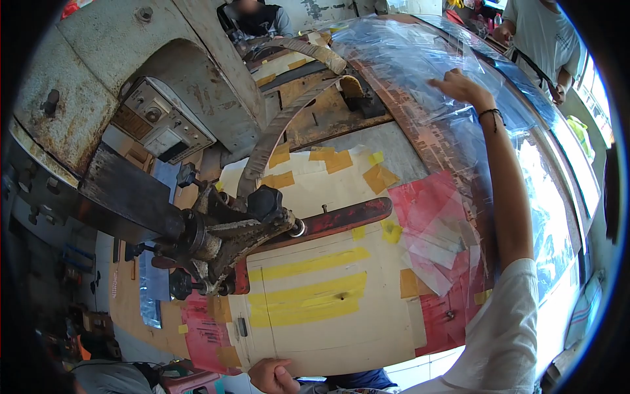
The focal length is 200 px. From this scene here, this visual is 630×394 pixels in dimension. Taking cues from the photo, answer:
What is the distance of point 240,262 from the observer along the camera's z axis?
292 millimetres

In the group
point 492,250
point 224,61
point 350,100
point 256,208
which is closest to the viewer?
point 256,208

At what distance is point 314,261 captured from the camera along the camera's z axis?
310 millimetres

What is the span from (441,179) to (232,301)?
433 millimetres

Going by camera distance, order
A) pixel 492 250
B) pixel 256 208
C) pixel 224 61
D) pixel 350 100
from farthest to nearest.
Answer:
pixel 350 100, pixel 224 61, pixel 492 250, pixel 256 208

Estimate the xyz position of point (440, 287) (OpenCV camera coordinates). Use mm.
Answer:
(196, 142, 235)

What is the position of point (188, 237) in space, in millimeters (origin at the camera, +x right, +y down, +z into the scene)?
(-141, 50, 198)

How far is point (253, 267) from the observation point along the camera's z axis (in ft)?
1.098

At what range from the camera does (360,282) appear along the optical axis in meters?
0.276

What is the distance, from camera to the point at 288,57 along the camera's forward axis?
2.007 feet

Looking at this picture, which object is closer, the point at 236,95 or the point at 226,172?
the point at 236,95

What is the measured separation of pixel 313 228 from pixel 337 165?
0.150 meters

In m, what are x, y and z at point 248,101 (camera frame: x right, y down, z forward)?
(-0.132, -0.195, 0.381)

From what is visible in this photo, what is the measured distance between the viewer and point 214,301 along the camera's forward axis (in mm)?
320

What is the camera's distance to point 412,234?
0.283 metres

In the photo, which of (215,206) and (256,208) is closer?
(256,208)

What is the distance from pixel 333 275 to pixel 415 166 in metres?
0.237

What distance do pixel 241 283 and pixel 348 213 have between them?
0.617ft

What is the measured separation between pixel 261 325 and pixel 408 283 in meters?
0.248

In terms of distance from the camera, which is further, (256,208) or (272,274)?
(272,274)

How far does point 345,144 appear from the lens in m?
0.393

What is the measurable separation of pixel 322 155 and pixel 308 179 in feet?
0.181

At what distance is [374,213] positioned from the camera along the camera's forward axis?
0.256 meters
